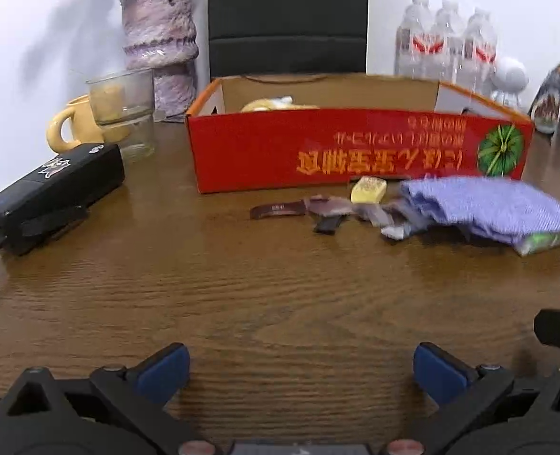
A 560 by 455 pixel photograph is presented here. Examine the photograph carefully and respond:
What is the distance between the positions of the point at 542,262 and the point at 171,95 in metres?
0.578

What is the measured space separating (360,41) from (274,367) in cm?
52.6

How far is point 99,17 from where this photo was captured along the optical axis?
569 millimetres

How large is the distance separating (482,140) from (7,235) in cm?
41.8

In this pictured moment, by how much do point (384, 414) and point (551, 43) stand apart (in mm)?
868

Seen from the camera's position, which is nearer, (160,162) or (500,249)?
(500,249)

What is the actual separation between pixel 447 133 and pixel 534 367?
0.699 feet

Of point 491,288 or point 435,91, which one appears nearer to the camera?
point 491,288

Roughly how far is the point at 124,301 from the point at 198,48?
1.697 ft

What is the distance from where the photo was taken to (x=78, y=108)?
1.423ft

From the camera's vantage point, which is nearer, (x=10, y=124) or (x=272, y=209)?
(x=272, y=209)

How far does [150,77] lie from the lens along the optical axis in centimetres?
37.3

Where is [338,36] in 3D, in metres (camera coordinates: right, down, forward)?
(0.089, -0.307, 0.507)

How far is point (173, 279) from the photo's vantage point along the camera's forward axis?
21.0 cm

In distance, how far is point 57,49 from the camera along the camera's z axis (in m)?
0.592

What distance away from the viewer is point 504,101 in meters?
0.603

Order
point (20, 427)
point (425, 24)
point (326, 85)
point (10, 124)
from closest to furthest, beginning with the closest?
point (20, 427) < point (326, 85) < point (425, 24) < point (10, 124)

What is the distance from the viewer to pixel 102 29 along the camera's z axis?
584 mm

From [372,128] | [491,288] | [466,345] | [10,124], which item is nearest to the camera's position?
[466,345]

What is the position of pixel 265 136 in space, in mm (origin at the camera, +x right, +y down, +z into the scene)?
(-12, -73, 278)

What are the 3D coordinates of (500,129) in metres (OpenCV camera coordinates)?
(0.203, -0.096, 0.278)

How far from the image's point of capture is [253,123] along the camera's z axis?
272mm

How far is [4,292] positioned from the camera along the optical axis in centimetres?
20.4
